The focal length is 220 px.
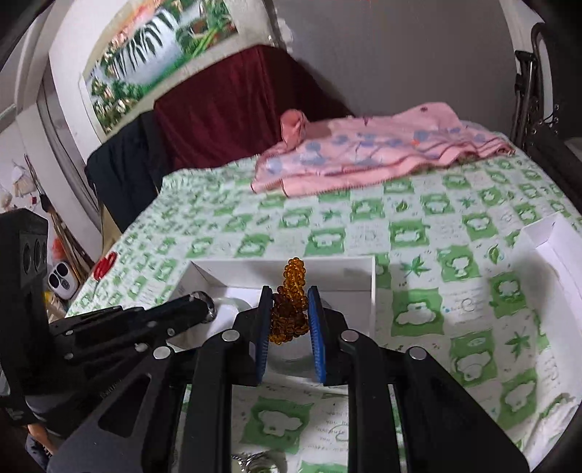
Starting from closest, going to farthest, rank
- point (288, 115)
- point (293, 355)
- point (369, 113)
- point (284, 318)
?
point (284, 318)
point (293, 355)
point (288, 115)
point (369, 113)

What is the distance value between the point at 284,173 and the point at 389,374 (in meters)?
0.36

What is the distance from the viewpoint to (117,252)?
41.8 centimetres

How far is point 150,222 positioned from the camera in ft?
1.56

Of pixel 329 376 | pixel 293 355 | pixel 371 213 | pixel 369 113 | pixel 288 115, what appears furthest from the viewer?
pixel 369 113

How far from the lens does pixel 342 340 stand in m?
0.07

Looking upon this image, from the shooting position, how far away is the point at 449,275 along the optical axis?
16.3cm

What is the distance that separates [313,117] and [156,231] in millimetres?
501

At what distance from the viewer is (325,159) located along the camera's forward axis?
0.37 m

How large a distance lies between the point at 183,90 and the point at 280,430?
2.333ft

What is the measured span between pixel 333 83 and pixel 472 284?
2.104ft

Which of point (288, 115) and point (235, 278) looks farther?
point (288, 115)

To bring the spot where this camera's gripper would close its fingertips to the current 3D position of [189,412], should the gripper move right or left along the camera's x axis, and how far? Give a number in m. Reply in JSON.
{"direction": "left", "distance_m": 0.027}

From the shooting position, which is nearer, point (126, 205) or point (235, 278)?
point (235, 278)

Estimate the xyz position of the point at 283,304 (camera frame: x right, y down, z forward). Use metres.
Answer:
(-0.003, 0.040, 0.130)

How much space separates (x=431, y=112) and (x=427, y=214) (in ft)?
1.45

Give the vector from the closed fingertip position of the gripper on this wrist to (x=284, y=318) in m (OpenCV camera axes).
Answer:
(-0.004, 0.012, 0.000)

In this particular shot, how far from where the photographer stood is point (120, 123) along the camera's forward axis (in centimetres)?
78.5

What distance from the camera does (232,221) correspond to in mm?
343

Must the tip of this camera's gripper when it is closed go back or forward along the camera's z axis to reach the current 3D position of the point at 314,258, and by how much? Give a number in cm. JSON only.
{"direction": "forward", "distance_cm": 4.5}

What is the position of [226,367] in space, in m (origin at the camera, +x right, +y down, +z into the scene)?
(-0.021, 0.043, 0.063)

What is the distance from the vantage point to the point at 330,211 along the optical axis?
0.29 m

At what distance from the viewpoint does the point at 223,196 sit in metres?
0.43

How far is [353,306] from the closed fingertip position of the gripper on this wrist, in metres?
0.08

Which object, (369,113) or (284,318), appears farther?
(369,113)

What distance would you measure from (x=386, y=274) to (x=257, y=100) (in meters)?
0.46

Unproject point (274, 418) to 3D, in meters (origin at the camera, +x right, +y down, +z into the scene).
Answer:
(-0.010, 0.131, 0.124)
